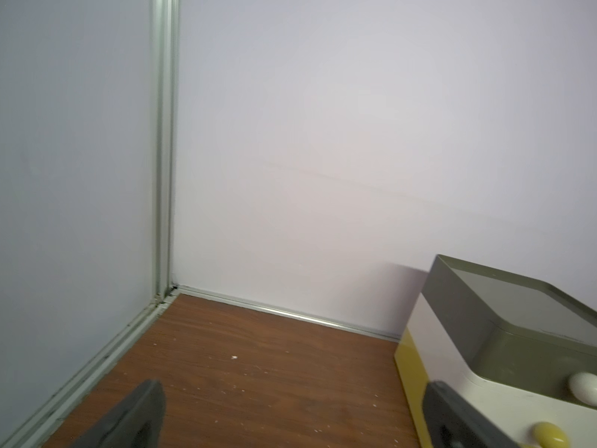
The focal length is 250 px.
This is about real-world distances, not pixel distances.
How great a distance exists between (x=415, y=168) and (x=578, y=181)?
0.297m

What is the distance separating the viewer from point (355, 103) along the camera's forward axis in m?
0.455

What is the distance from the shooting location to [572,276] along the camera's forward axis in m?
0.507

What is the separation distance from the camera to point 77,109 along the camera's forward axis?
0.996 ft

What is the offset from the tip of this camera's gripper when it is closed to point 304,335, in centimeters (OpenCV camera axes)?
(1.2, 15.8, 41.4)

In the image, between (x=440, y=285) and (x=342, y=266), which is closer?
(x=440, y=285)

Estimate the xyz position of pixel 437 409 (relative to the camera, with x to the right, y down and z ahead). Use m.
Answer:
(0.044, 0.055, 0.076)

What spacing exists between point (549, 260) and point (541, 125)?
24.8cm

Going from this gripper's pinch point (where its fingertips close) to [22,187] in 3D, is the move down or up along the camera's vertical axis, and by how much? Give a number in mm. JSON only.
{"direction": "up", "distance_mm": 92}

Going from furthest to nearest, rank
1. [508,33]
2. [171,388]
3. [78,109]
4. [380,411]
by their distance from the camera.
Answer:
[508,33]
[380,411]
[171,388]
[78,109]

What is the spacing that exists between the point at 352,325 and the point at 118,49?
61.2 cm

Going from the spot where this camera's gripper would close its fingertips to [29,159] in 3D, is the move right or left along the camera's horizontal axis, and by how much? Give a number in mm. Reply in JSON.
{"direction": "left", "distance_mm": 269}

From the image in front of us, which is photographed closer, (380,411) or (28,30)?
(28,30)

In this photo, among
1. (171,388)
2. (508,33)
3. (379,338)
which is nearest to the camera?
(171,388)

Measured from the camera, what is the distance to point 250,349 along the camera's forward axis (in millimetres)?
439

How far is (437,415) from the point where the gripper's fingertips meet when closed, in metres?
0.047

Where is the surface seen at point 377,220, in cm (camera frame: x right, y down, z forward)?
(16.0, -0.5, 50.9)

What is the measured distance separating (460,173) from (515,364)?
319mm

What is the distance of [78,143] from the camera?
1.023ft

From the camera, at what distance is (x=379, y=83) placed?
44.8 cm

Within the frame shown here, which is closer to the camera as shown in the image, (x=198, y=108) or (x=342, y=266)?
(x=198, y=108)

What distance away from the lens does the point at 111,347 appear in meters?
0.394

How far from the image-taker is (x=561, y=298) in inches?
15.16

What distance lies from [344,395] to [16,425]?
16.46 inches

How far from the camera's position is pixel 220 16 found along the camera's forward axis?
17.38 inches

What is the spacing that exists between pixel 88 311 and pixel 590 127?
0.859 m

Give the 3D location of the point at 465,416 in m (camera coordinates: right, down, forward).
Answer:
(0.048, 0.051, 0.068)
